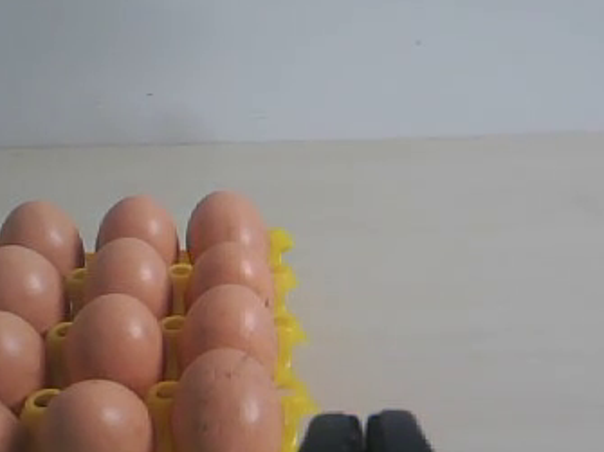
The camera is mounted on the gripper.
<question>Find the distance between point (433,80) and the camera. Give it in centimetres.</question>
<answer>roughly 68.4 centimetres</answer>
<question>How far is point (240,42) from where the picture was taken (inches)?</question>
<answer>roughly 26.5 inches</answer>
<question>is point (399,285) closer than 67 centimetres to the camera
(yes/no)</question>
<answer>yes</answer>
